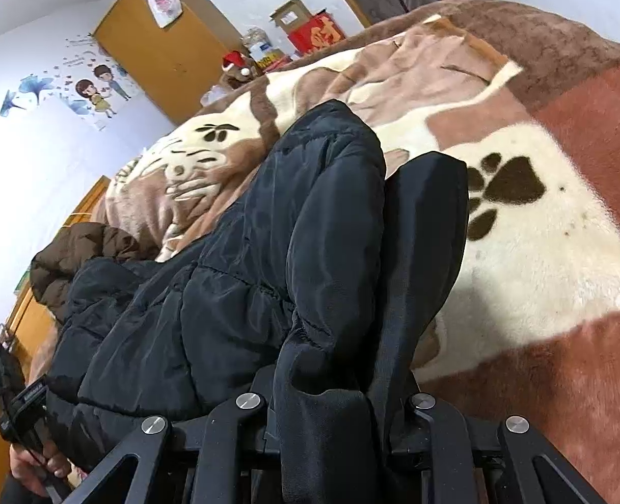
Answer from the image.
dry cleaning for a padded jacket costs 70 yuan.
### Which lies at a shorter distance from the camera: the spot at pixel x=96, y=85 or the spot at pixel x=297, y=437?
The spot at pixel x=297, y=437

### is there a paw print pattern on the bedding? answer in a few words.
yes, there is

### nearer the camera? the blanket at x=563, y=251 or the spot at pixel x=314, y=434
The spot at pixel x=314, y=434

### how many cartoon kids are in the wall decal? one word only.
two

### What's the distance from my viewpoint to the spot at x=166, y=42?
186.3 cm

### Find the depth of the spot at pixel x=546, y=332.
18.9 cm

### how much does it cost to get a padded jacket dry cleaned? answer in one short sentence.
it costs 70 yuan.

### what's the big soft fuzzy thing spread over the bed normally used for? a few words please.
keeping warm in bed

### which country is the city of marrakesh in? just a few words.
morocco

